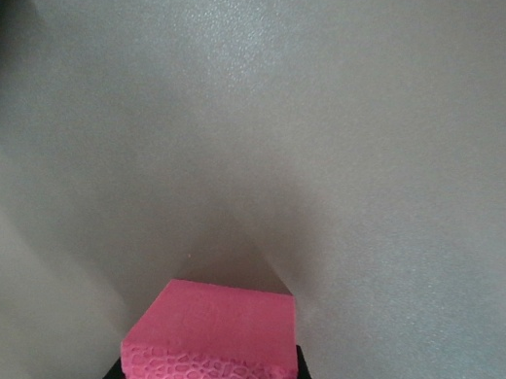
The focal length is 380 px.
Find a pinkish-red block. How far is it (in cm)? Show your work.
Position in the image: (208, 357)
Opposite edges: (124, 370), (295, 376)
Apparent size = sqrt((295 - 124)**2 + (376 - 370)**2) = 171 px
True size ~ 5.9 cm
Depth = focal length * true size / apparent size = 380 * 5.9 / 171 = 13.1 cm
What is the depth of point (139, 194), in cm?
17.7
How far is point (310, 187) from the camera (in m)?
0.165
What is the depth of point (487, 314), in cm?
16.7
